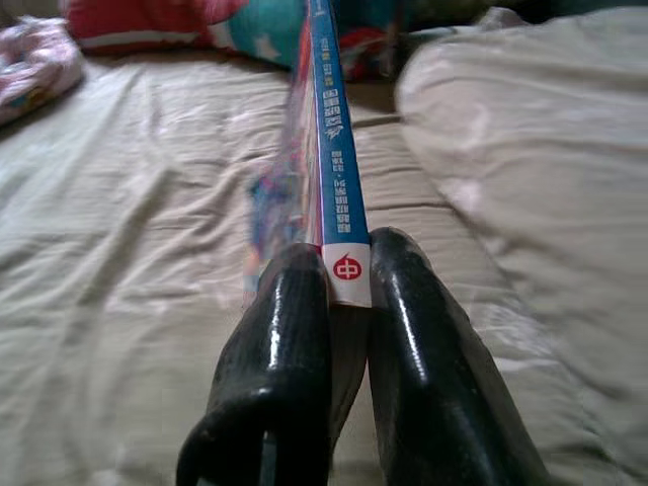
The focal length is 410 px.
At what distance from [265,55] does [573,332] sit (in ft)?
2.416

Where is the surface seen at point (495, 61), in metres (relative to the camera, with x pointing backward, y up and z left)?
(-0.487, 0.218, -0.214)

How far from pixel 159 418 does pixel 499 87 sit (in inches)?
18.24

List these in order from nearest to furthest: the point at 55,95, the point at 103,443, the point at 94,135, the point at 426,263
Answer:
the point at 426,263, the point at 103,443, the point at 94,135, the point at 55,95

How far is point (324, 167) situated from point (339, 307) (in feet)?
0.143

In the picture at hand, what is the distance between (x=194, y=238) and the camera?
46.0 centimetres

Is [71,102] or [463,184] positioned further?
[71,102]

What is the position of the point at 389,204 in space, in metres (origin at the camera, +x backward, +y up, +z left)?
(-0.478, 0.042, -0.081)

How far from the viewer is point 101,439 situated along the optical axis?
0.949 feet

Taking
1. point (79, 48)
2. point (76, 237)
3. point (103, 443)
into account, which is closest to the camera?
point (103, 443)

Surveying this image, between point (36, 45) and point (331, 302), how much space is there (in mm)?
1137

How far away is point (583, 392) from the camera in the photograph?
254mm

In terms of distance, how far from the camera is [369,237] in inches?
3.61

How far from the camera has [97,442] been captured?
0.288 metres

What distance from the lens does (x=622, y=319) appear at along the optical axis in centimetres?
23.9

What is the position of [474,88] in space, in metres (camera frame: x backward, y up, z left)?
(-0.461, 0.174, -0.177)

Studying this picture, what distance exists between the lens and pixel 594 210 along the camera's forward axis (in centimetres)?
28.7

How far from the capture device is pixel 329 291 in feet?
0.267

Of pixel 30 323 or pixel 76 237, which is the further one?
pixel 76 237

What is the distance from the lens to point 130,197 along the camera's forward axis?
53.3 cm

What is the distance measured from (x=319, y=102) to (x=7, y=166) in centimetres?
69.4

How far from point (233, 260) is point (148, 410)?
169mm
